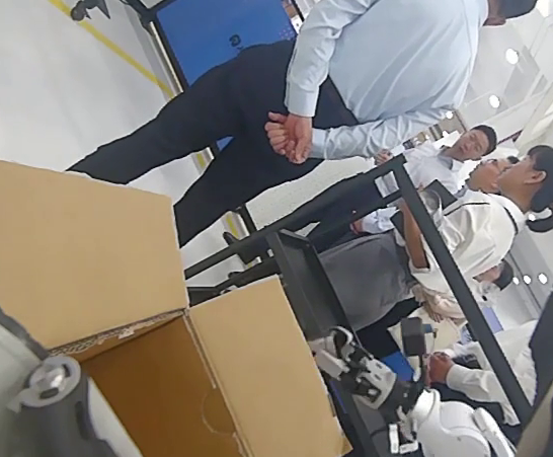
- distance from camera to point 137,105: 9.4ft
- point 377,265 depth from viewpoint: 4.8ft
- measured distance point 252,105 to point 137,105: 5.2ft
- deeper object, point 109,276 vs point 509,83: point 509,83
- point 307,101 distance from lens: 4.5ft
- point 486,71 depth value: 20.8ft
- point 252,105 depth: 4.9ft
